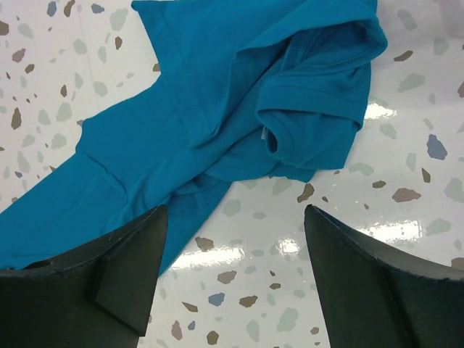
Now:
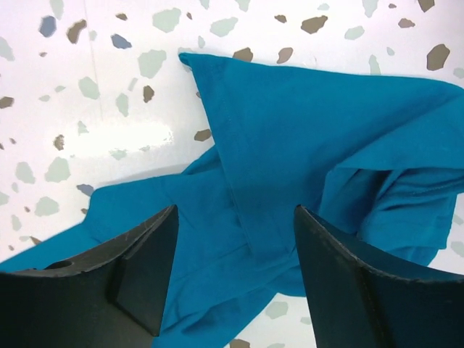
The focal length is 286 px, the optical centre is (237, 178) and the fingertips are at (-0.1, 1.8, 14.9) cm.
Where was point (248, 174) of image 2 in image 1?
[183, 82]
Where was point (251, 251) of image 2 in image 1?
[191, 142]
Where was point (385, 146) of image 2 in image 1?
[272, 28]
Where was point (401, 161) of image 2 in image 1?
[281, 33]
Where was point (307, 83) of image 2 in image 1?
[224, 3]
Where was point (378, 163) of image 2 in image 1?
[264, 40]
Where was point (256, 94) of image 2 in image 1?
[188, 22]
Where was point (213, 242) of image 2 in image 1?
[166, 143]
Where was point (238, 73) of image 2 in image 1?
[175, 9]
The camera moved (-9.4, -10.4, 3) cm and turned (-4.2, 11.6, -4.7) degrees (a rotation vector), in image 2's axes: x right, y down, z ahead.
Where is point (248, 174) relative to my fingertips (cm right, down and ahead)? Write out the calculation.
In image 1: (183, 82)
Lens distortion: small
With the camera's turn undone = (183, 82) rotated by (4.2, -11.6, 4.7) degrees = (127, 44)
Disparity in y = 44 - 174 = -130 px
Pixels from centre = 44 - 178 = -134 px
Depth = (focal length * move down - pixels from centre * move ahead) / disparity = (286 * (-10.4) - (-134) * 3) / (-130) = (-2974.4 - (-402)) / (-130) = -2572.4 / (-130) = 19.8 cm
Right of the camera = (x - centre x) * depth / focal length = (248 - 237) * 19.8 / 286 = 0.8 cm
Down from the camera = (y - centre y) * depth / focal length = (174 - 178) * 19.8 / 286 = -0.3 cm
From the fingertips = (right, down, depth) - fingertips = (0.8, -0.3, 19.8) - (-0.1, 1.8, 14.9) = (0.9, -2.1, 4.9) cm
Between the fingers? no
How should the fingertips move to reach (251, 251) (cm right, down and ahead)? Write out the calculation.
In image 1: (191, 142)
Lens distortion: small
With the camera's turn undone = (191, 142) rotated by (4.2, -11.6, 4.7) degrees = (132, 111)
Disparity in y = 111 - 251 = -140 px
Pixels from centre = 111 - 178 = -67 px
Depth = (focal length * move down - pixels from centre * move ahead) / disparity = (286 * (-10.4) - (-67) * 3) / (-140) = (-2974.4 - (-201)) / (-140) = -2773.4 / (-140) = 19.8 cm
Right of the camera = (x - centre x) * depth / focal length = (251 - 237) * 19.8 / 286 = 1.0 cm
Down from the camera = (y - centre y) * depth / focal length = (251 - 178) * 19.8 / 286 = 5.1 cm
From the fingertips = (right, down, depth) - fingertips = (1.0, 5.1, 19.8) - (-0.1, 1.8, 14.9) = (1.1, 3.3, 4.9) cm
Between the fingers? no
